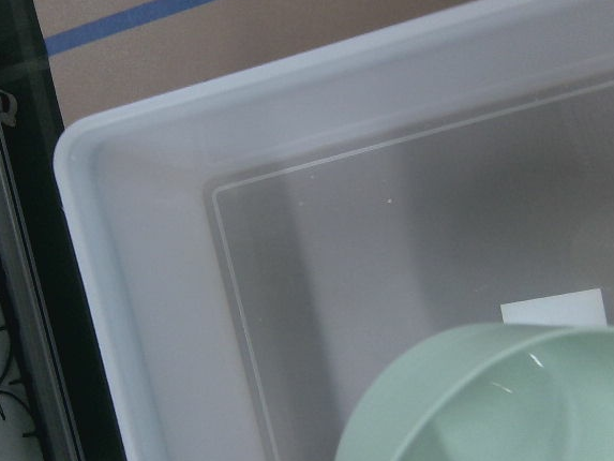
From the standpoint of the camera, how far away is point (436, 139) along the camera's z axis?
0.239 metres

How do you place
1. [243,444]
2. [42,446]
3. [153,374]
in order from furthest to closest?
[42,446] > [243,444] > [153,374]

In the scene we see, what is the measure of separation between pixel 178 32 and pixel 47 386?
1.021 meters

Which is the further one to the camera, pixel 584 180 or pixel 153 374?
pixel 584 180

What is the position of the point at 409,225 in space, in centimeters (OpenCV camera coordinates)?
(5.0, -0.2, 24.1)

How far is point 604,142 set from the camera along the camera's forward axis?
228 mm

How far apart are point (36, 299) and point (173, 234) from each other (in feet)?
3.203

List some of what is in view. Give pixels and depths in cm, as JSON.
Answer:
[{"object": "mint-green bowl", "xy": [497, 413], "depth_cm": 19.4}]

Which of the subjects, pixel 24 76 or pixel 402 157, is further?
pixel 24 76

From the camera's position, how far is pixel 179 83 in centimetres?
25.8

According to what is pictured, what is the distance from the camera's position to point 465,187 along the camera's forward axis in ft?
0.778

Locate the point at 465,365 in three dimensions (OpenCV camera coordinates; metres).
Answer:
(0.050, 0.042, 0.156)

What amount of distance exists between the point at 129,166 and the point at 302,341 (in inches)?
4.77

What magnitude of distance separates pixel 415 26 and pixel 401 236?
0.116m

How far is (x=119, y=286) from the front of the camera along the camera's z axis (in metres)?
0.167

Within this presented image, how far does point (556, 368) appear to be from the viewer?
18.8 centimetres

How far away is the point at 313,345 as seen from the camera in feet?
0.815

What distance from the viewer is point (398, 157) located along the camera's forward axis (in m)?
0.241
